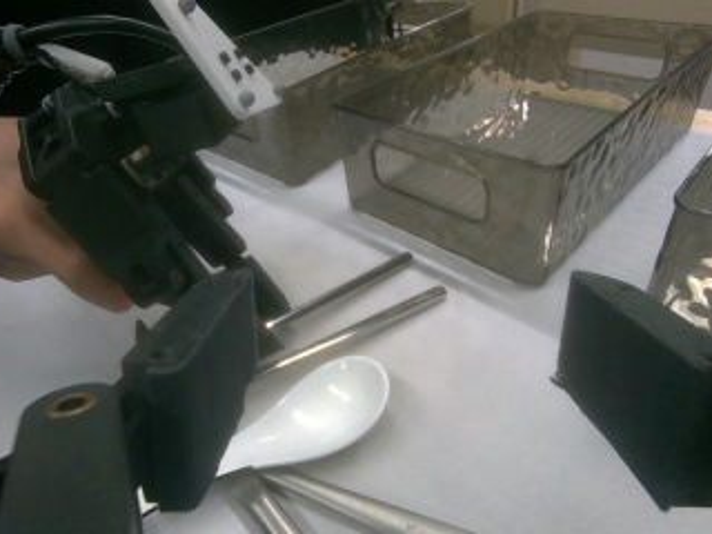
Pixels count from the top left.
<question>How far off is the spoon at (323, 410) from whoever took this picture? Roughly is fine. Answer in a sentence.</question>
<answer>That's 22cm.</answer>
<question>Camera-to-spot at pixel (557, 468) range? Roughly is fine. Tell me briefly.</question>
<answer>Estimated at 19cm.</answer>
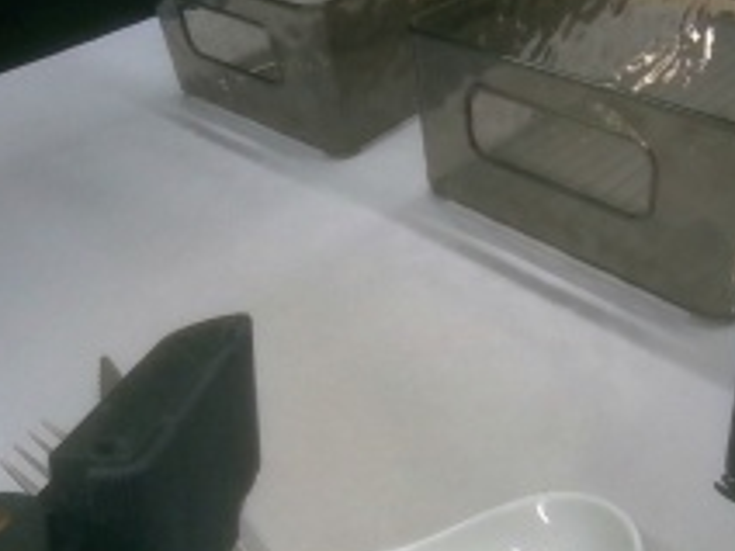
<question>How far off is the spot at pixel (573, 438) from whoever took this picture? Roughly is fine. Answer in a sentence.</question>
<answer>That's 23cm.</answer>
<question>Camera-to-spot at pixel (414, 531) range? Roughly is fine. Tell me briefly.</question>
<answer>Estimated at 21cm.</answer>
